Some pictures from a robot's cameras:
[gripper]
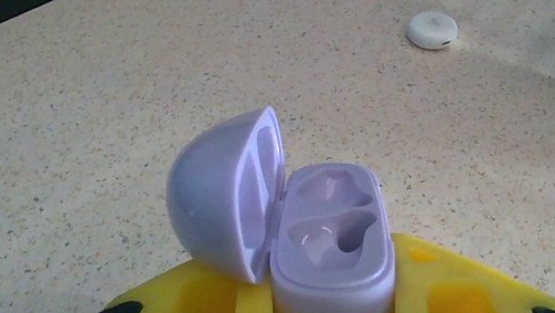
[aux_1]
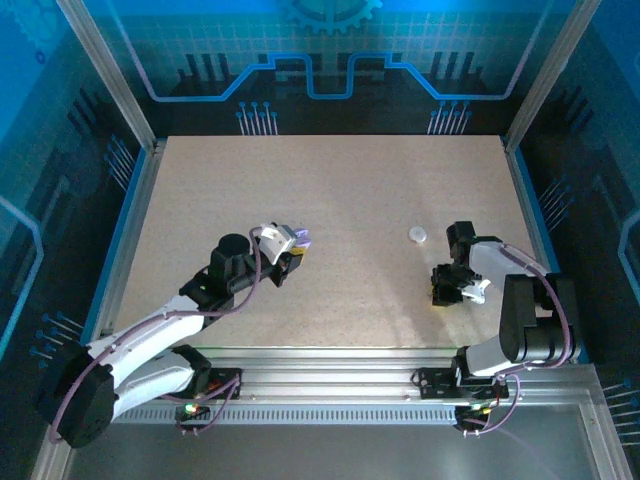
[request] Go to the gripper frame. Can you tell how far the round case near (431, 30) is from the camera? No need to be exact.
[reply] around 423 mm
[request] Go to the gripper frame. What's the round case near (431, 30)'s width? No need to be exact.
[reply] around 51 mm
